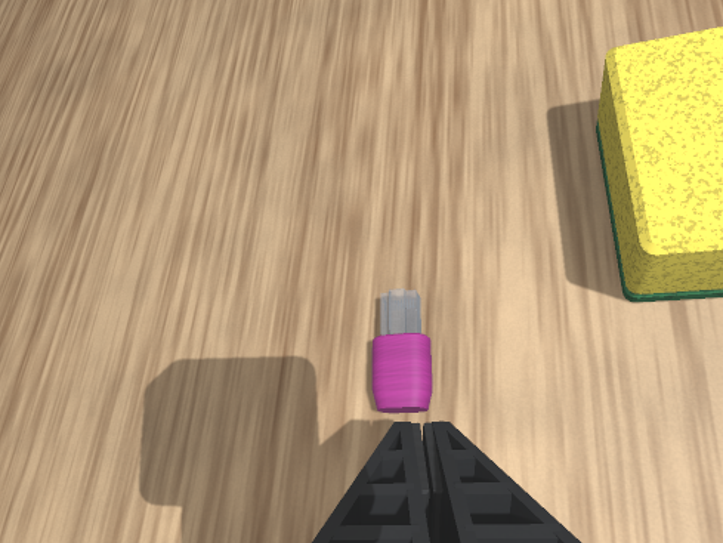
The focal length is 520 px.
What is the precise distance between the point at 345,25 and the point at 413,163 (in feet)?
0.28

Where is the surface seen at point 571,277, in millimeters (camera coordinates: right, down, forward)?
(65, 2, 162)

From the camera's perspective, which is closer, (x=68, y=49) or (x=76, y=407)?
(x=76, y=407)

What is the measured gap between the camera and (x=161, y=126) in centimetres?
25.1

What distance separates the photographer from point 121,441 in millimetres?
189

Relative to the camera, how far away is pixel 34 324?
22.5 centimetres

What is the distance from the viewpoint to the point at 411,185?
7.64 inches

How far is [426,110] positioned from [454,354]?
0.323 feet

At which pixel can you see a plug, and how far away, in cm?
(401, 355), 15.6 cm

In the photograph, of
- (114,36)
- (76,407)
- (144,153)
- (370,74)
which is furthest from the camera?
(114,36)

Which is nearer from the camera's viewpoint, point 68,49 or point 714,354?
point 714,354

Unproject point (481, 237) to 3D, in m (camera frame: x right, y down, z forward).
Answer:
(0.041, -0.011, 0.177)

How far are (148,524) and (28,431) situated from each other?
7.0cm

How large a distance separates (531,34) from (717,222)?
0.12 m

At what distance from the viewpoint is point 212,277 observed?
0.21 m

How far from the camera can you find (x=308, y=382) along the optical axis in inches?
6.92

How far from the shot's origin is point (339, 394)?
17.1 centimetres

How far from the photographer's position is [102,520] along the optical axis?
17.9 cm
